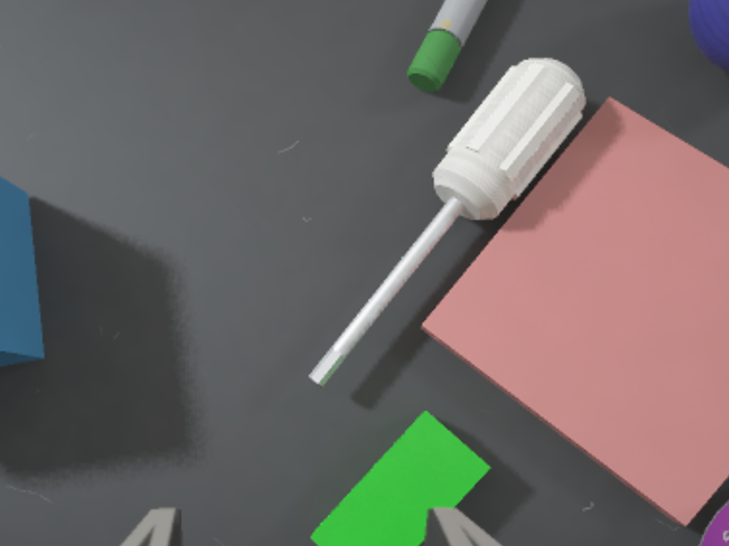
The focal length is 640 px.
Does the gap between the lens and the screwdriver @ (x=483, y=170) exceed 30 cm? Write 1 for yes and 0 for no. 0
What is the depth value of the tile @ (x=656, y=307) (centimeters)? 17.4 cm
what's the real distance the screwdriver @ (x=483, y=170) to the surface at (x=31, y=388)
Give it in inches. 5.7 in
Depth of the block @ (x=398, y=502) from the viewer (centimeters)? 16.1 cm
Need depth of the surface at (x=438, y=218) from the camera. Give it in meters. 0.175 m
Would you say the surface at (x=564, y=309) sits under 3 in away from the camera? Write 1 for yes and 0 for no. 0
